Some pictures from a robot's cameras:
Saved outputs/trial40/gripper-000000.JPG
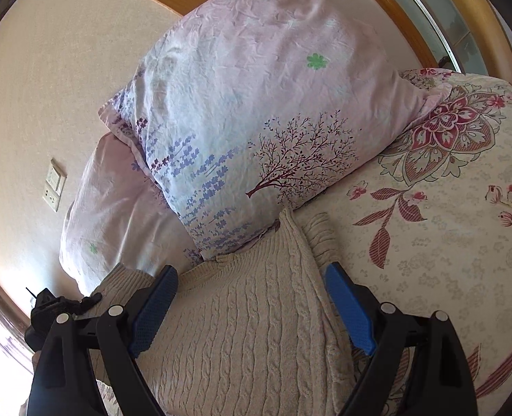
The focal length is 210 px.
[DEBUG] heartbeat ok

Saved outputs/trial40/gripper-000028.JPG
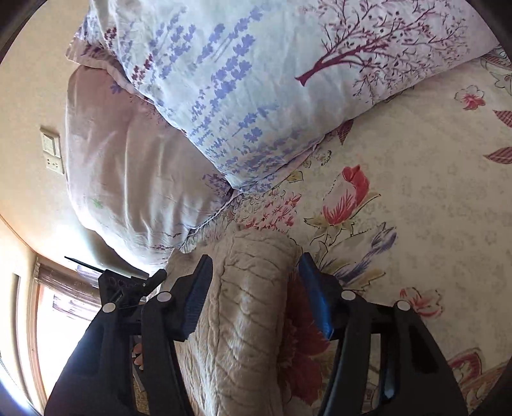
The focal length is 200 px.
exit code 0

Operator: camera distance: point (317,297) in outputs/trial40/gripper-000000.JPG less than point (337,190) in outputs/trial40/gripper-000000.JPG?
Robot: yes
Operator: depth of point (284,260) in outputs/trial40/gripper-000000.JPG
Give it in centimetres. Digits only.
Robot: 20.2
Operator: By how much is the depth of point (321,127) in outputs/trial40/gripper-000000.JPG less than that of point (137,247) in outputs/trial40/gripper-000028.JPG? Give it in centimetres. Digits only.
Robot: 14.2
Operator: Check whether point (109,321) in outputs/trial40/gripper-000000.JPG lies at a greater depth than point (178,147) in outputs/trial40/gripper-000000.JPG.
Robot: no
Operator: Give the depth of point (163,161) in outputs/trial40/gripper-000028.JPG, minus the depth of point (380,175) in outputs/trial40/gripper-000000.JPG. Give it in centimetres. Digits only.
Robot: 3.6
